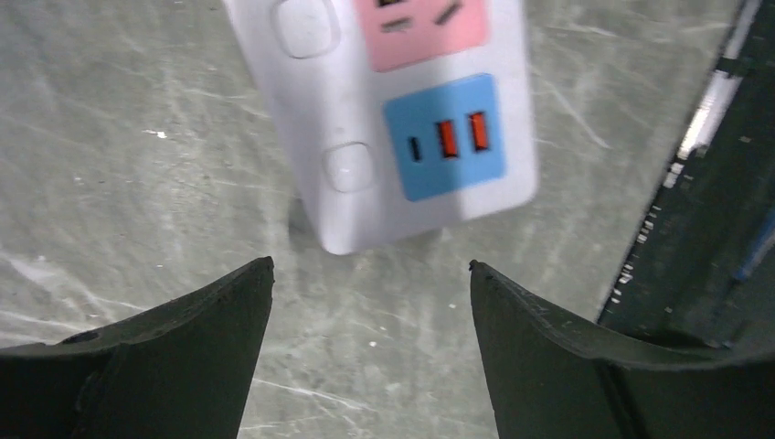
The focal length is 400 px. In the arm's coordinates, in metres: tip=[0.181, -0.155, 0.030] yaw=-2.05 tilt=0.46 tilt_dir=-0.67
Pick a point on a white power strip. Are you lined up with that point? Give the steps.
White power strip: at (391, 77)
Where the gripper would land: (367, 238)
Offset right in the image ≈ 0.007 m
Offset up in the image ≈ 0.069 m
Image right, in the arm's axes = (cos(yaw), sin(yaw)) = (cos(-2.05), sin(-2.05)) = (-0.461, -0.887)
Image up, in the arm's axes = (-sin(yaw), cos(yaw)) = (0.887, -0.461)
Move = offset right × image right + offset up × image up = 0.007 × (-0.461, -0.887) + 0.069 × (0.887, -0.461) = (0.058, -0.038) m
Target = tip + move = (0.181, -0.155) + (0.058, -0.038) = (0.239, -0.193) m
Distance to move = √(0.058² + (-0.038)²) = 0.069 m
Lined up (within 0.02 m)? 0.069 ≥ 0.02, so no
